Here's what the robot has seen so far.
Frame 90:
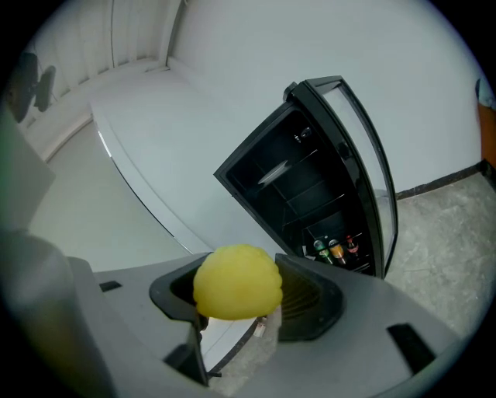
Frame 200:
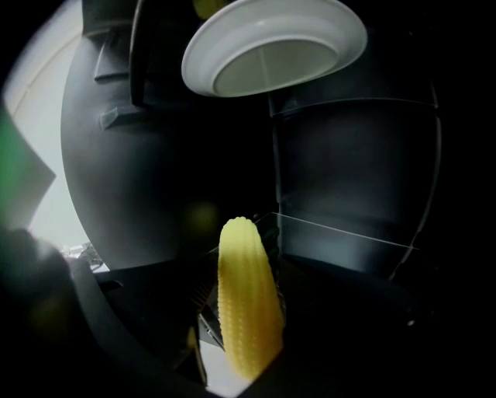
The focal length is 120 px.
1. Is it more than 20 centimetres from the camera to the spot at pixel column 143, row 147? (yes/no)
No.
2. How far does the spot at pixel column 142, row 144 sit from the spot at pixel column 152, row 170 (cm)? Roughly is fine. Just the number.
3
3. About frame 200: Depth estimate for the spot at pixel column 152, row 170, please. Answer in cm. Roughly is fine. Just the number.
11
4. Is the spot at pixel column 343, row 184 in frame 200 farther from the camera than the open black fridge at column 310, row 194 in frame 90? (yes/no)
No.
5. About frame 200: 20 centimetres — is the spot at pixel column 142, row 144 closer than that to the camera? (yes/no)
Yes.
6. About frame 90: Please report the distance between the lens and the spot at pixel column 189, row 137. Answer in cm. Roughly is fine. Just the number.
81
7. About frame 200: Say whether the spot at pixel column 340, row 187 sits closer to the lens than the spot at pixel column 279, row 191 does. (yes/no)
Yes.
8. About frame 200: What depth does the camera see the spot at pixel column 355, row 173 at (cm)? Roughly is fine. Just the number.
14
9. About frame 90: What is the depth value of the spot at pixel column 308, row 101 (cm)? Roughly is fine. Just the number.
21
